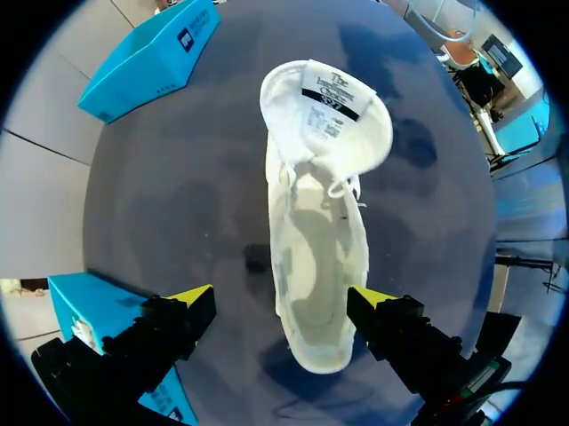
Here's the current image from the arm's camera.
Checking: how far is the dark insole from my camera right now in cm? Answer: Dark insole not visible
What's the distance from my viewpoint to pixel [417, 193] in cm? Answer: 21.8 centimeters
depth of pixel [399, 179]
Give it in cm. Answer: 22.3 centimeters
